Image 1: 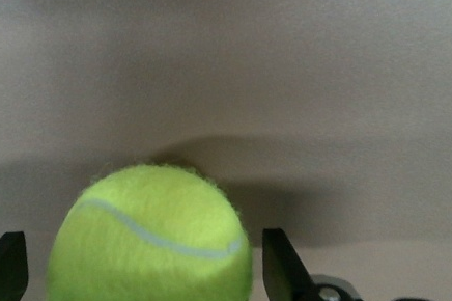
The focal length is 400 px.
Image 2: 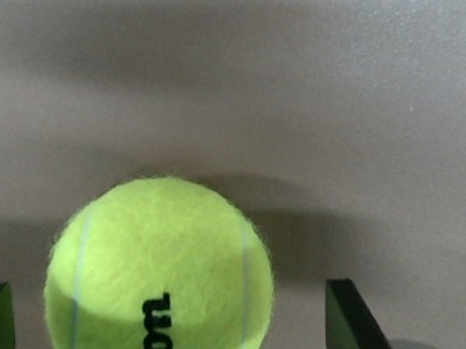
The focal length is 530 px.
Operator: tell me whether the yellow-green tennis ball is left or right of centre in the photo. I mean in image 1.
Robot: left
